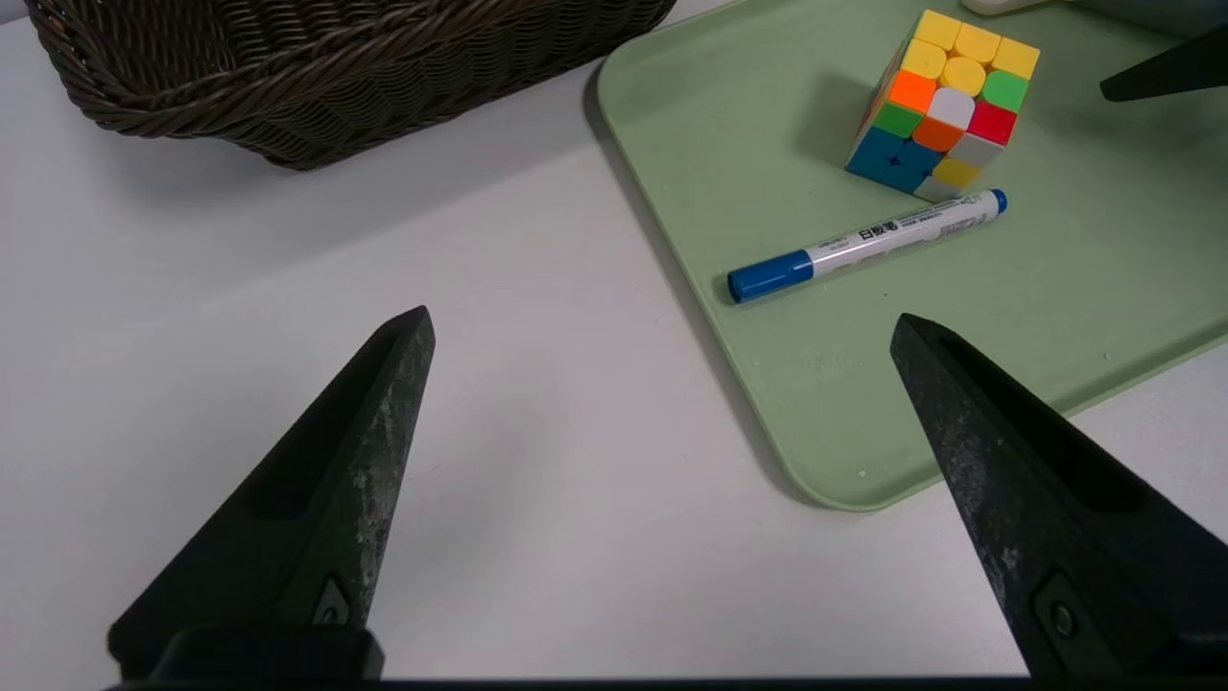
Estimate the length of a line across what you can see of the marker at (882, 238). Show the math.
Physical span ~ 14.6 cm
Edges: (728, 289), (1005, 198)
Span in pixels = sqrt((1005 - 728)**2 + (289 - 198)**2) = 292 px
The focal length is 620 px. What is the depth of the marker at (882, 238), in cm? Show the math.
Distance = focal length * physical span / span in pixels = 620 * 14.6 / 292 = 31.0 cm
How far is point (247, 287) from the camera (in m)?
0.312
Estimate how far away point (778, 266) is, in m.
0.291
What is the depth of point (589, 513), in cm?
27.9
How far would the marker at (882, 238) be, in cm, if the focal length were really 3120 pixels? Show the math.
Distance = focal length * physical span / span in pixels = 3120 * 14.6 / 292 = 156.0 cm
